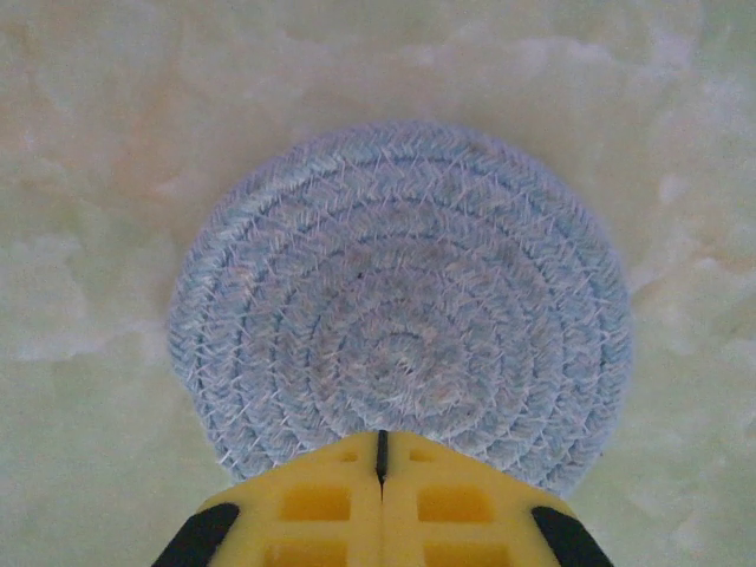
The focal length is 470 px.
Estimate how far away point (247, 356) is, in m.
0.112
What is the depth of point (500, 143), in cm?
10.4
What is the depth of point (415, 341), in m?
0.112
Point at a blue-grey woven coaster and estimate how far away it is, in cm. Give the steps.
Position in the image: (399, 277)
Endpoints: (175, 293), (629, 315)
Apparent size = √((629 − 175)² + (315 − 293)²) = 455 px
Physical size ≈ 10.9 cm
Distance = focal length × physical size ÷ apparent size = 470 × 10.9 ÷ 455 = 11.3 cm
